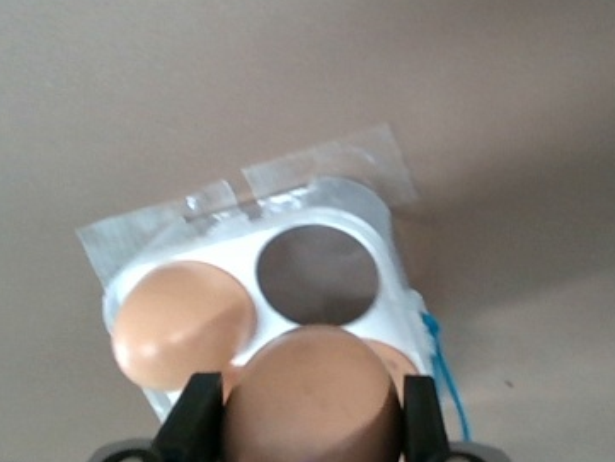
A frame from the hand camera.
- Depth-wise, which is further back, the brown egg @ x=310, y=427 or point x=116, y=65?
- Point x=116, y=65.
- Kindly provide the distance between point x=116, y=65 and point x=370, y=96. Round it.
- Approx. 9 cm.
- Compare the depth of point x=530, y=40 and point x=34, y=62; which is closer to the camera?
- Point x=530, y=40.
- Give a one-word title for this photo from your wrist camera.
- Eggs
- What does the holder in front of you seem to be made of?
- It seems to be made of white plastic.
- Assess if point x=62, y=381 is at a larger distance from the camera than point x=527, y=200. Answer yes or no.
- Yes.
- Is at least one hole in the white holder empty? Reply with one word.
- Yes
